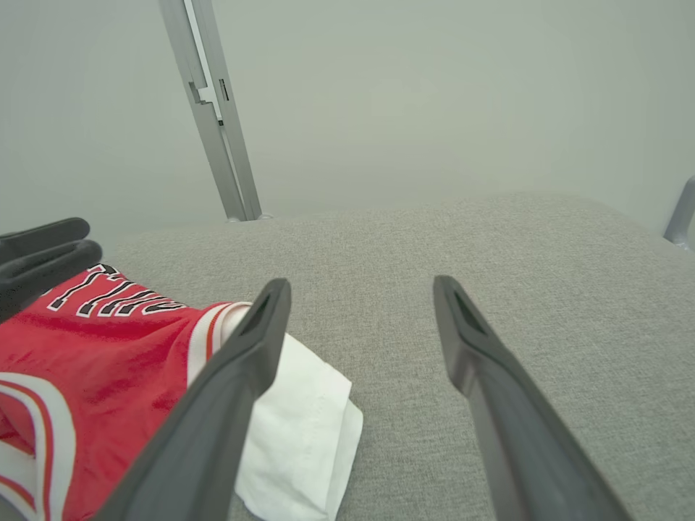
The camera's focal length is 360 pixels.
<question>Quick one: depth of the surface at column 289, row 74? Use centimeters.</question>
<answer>~62 centimeters</answer>
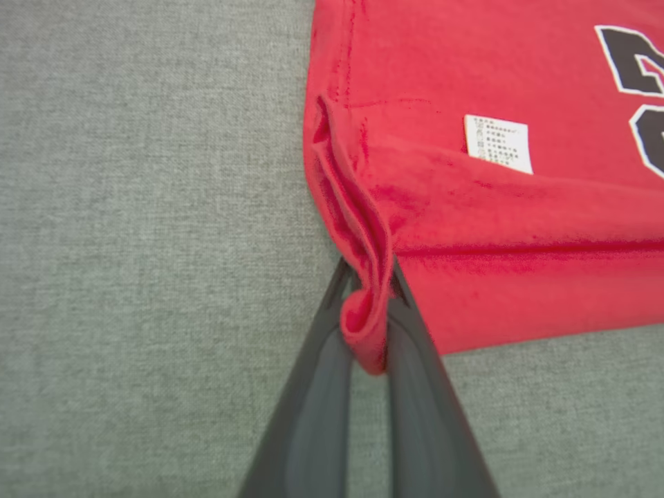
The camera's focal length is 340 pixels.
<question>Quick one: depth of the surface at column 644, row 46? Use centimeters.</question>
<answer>~16 centimeters</answer>
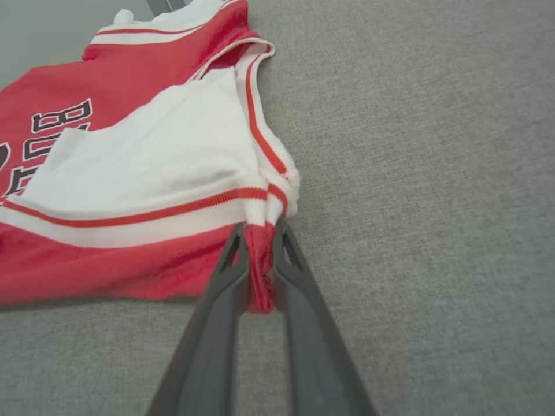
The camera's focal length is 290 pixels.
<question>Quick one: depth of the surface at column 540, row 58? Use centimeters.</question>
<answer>~15 centimeters</answer>
